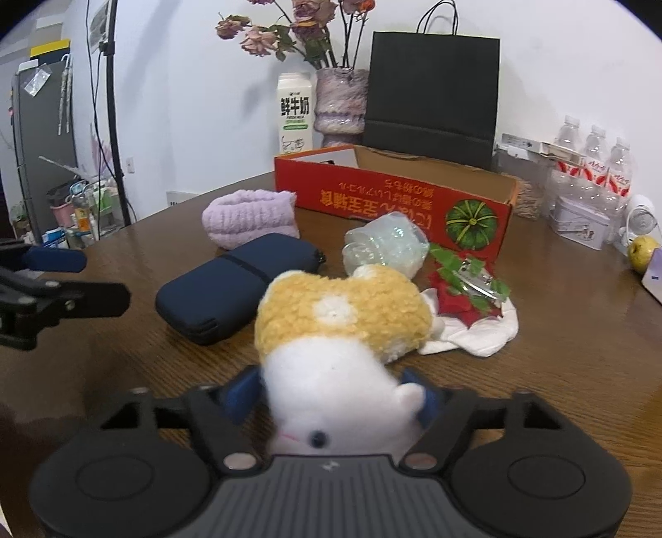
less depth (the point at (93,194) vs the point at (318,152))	The point at (318,152).
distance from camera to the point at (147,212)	53 inches.
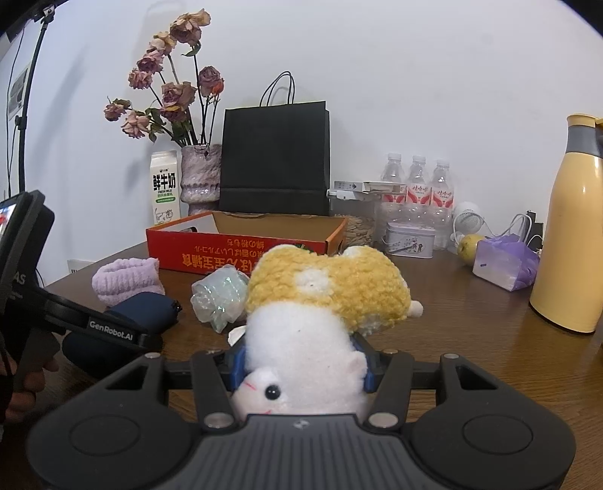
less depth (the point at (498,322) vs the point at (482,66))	The point at (498,322).
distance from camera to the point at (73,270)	40 inches.
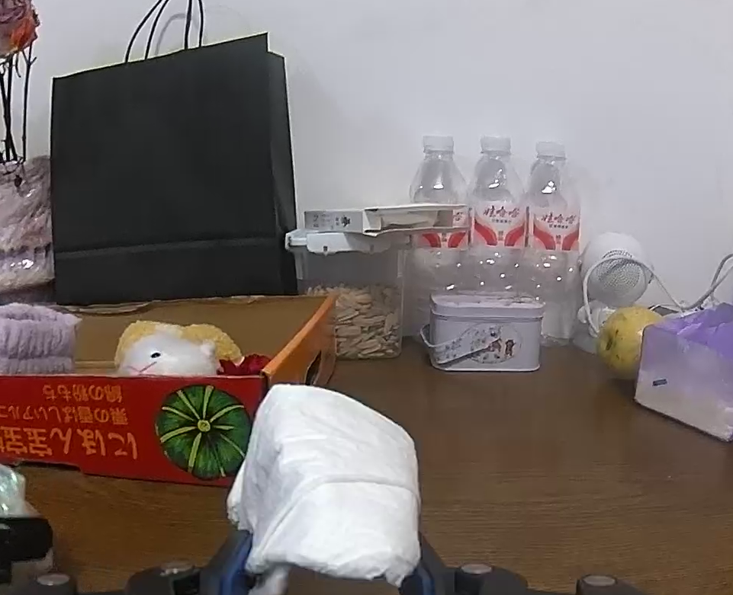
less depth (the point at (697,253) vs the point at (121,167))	The point at (121,167).
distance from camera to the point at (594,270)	22 inches.
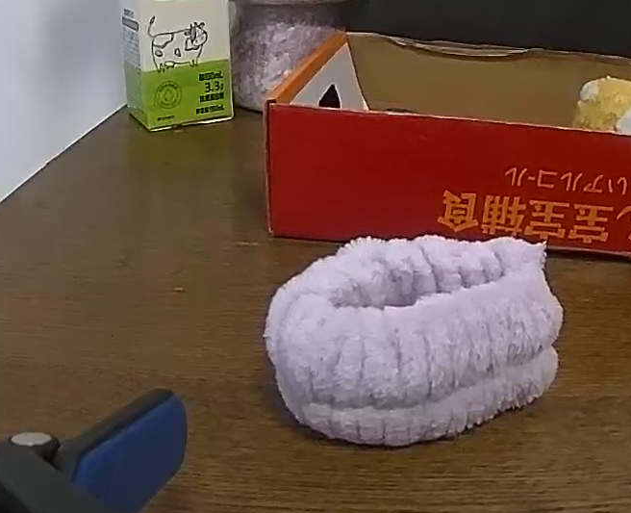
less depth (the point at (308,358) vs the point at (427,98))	The point at (308,358).
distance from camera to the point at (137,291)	13 inches.
